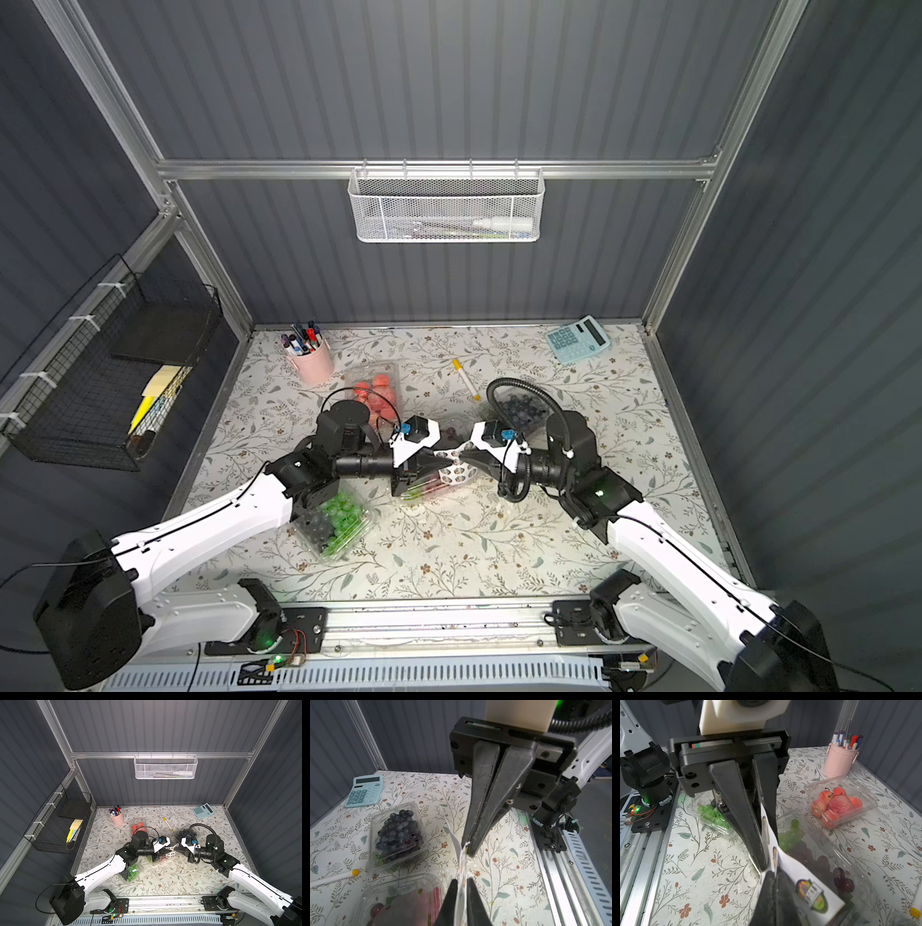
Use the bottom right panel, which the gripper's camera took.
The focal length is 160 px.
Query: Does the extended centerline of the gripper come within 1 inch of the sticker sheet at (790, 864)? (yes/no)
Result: yes
